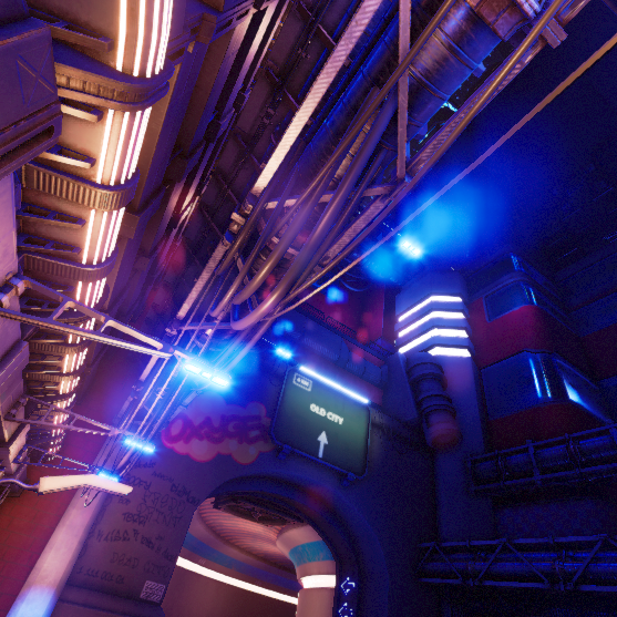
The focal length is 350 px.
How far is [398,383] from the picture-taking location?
31.7 meters

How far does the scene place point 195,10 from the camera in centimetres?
512

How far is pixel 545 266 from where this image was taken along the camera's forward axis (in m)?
55.5

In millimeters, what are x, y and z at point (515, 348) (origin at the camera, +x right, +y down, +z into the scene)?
(18661, 3623, 31928)

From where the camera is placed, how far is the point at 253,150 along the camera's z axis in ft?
32.8

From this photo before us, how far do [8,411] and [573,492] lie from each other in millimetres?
29839

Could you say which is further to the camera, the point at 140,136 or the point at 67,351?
the point at 67,351

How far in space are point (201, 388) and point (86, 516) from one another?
9.98 meters

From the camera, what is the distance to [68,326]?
4738mm

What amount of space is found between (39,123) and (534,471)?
2946 cm

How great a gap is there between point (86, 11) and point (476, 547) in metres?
28.6

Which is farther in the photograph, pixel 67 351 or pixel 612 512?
pixel 612 512

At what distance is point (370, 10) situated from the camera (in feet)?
14.7

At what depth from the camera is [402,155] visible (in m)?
5.51

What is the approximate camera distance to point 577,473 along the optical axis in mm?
21223

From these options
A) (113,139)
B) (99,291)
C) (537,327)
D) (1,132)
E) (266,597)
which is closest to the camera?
(1,132)

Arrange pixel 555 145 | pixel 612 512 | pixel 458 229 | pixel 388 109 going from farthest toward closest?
pixel 458 229 > pixel 555 145 > pixel 612 512 > pixel 388 109

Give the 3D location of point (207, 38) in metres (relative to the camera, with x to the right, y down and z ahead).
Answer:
(-1.57, -4.19, 5.56)

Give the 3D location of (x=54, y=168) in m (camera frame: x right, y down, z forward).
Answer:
(-3.18, -1.74, 4.46)

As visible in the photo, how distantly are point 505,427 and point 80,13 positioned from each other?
3389cm

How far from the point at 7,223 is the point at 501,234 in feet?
227

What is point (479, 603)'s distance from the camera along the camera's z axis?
21.6m

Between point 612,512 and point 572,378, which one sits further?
point 572,378
